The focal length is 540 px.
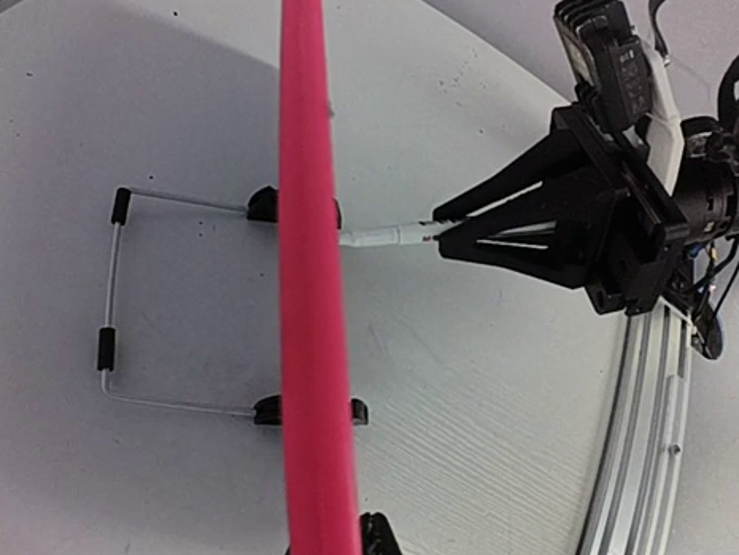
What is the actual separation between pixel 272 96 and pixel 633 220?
0.355m

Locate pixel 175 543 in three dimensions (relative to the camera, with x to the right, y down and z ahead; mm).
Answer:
(-112, 157, 279)

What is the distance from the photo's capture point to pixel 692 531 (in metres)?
0.408

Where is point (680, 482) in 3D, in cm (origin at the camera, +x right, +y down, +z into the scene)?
(29.4, 19.5, 43.0)

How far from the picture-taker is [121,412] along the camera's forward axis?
0.995ft

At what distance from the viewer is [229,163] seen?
0.422 meters

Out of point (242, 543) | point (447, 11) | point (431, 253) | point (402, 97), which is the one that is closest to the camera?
point (242, 543)

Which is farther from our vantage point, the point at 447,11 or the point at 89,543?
the point at 447,11

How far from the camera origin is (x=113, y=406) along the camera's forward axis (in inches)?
11.93

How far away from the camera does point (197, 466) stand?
0.306 metres

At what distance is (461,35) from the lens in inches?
25.82

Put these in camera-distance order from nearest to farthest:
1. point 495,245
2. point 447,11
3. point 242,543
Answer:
point 495,245, point 242,543, point 447,11

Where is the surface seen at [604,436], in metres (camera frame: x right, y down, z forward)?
(0.208, 0.141, 0.436)

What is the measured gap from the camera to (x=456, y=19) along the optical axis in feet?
2.342

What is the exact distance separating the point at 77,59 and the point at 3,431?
0.329 m

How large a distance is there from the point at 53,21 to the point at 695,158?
1.780 feet

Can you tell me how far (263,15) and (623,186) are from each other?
1.495ft

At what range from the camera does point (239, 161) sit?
16.77 inches

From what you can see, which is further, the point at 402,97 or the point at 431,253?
the point at 402,97

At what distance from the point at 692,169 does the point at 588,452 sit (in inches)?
10.93

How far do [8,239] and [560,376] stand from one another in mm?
450

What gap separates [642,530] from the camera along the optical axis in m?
0.390
